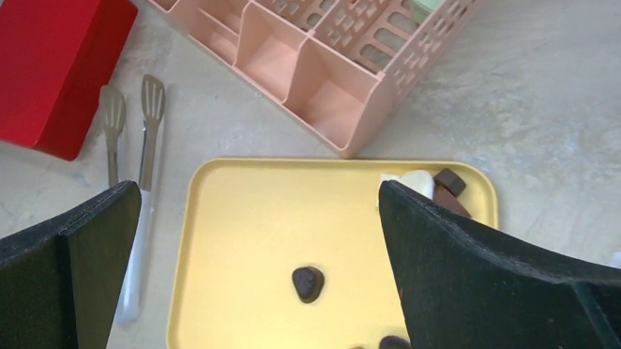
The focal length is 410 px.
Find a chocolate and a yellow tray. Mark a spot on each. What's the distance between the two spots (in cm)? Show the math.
Chocolate: pixel (306, 277), depth ~ 38.3 cm
Yellow tray: pixel (280, 213), depth ~ 42.6 cm
Offset in the image plane ~ 5.8 cm
Depth offset = 42.6 - 38.3 = 4.3 cm
Distance = sqrt(offset in the image plane**2 + depth offset**2) = sqrt(5.8**2 + 4.3**2) = 7.2 cm
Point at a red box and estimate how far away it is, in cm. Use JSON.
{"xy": [46, 58], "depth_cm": 53.5}
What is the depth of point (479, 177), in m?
0.362
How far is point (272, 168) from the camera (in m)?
0.445
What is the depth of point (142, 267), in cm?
46.7
